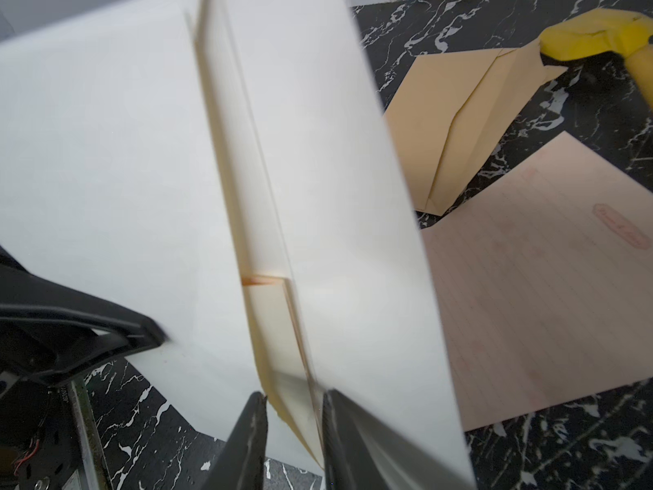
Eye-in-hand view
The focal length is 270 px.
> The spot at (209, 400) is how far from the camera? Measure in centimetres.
Approximately 13.4 centimetres.
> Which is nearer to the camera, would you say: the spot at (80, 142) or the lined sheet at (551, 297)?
The spot at (80, 142).
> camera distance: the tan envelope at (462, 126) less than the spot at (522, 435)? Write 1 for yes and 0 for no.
0
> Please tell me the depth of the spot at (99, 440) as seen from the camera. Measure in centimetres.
Approximately 26.0 centimetres.
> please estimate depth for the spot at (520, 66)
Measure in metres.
Approximately 0.311 metres.
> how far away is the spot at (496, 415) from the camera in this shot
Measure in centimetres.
Approximately 18.4 centimetres.
